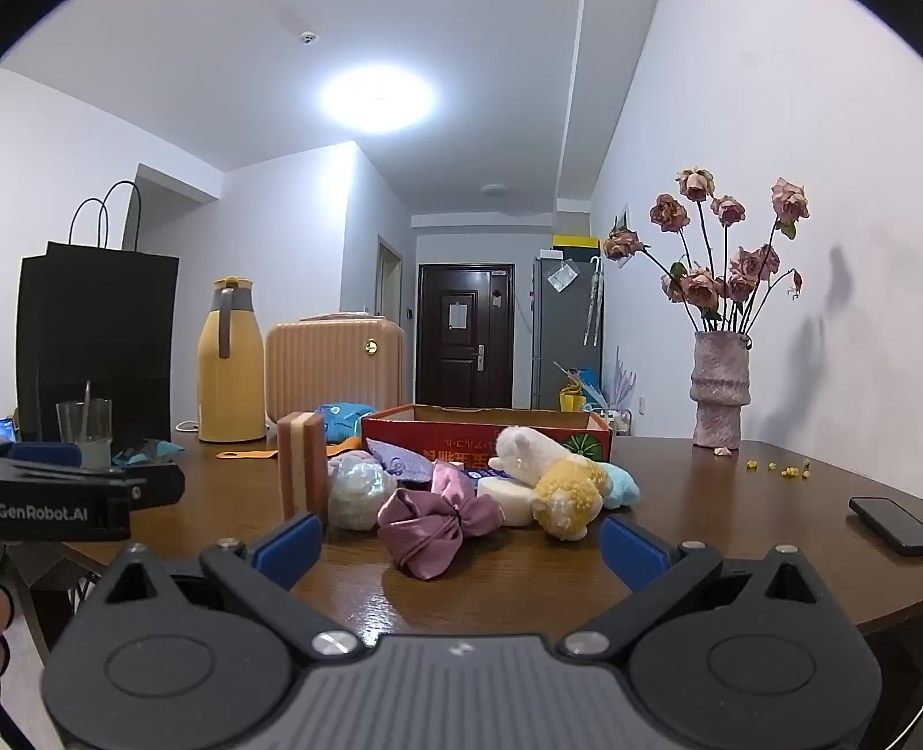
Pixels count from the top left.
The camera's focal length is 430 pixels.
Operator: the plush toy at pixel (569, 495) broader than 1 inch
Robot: yes
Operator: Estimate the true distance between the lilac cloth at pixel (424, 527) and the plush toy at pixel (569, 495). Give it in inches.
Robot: Approximately 4.7 inches.
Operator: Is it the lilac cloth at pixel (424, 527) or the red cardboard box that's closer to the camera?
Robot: The lilac cloth, I think.
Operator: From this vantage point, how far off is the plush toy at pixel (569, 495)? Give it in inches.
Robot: 13.0 inches.
